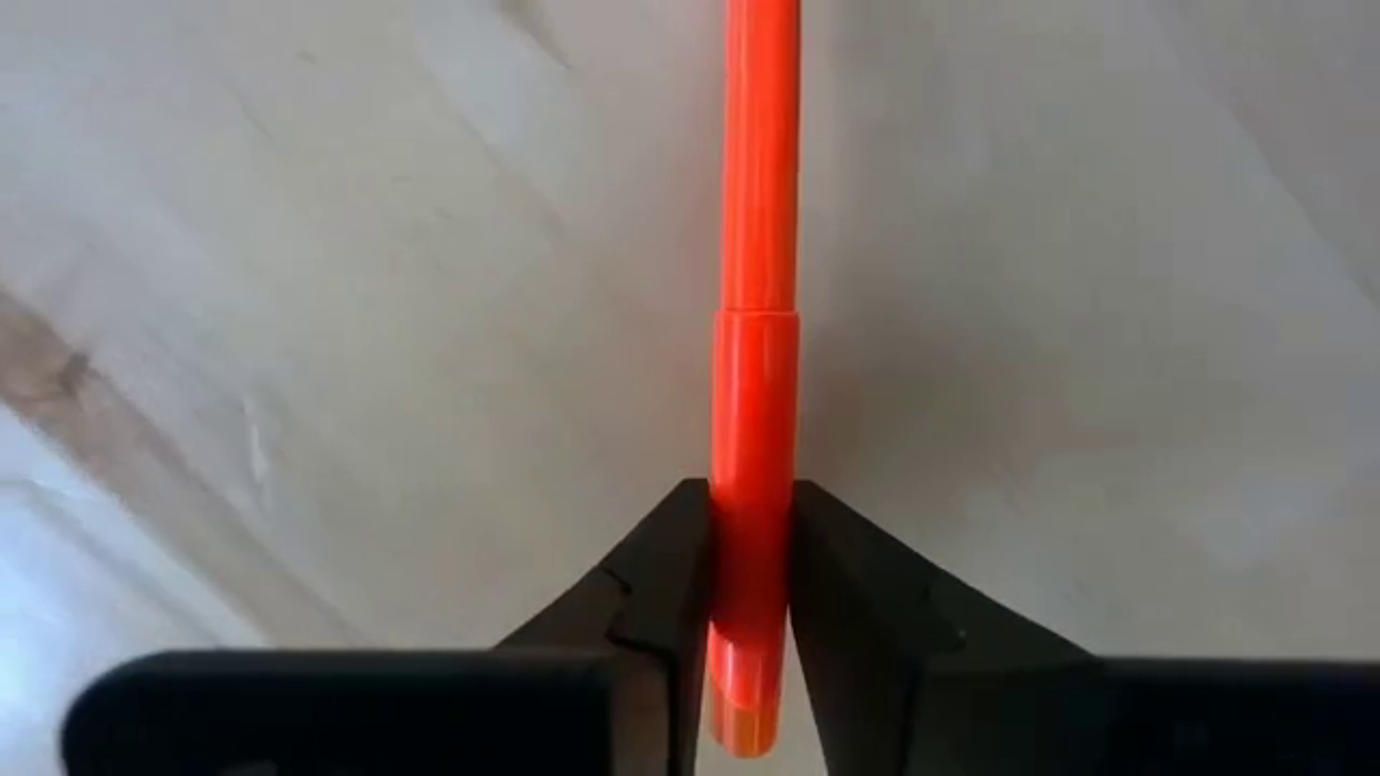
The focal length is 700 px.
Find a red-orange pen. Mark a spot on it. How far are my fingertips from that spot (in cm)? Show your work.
Where the fingertips would meet: at (759, 515), depth ≈ 11.0 cm
Red-orange pen: at (753, 324), depth ≈ 9.3 cm
Forward = object depth − fingertip depth = 9.3 − 11.0 = -1.7 cm
Right of the fingertips ≈ -0.2 cm
Down from the fingertips ≈ -2.8 cm
Total distance = √(forward² + right² + down²) = √((-1.7)² + (-0.2)² + (-2.8)²) = 3.3 cm
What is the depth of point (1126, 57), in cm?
10.5
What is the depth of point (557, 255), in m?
0.110
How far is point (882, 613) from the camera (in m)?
0.066
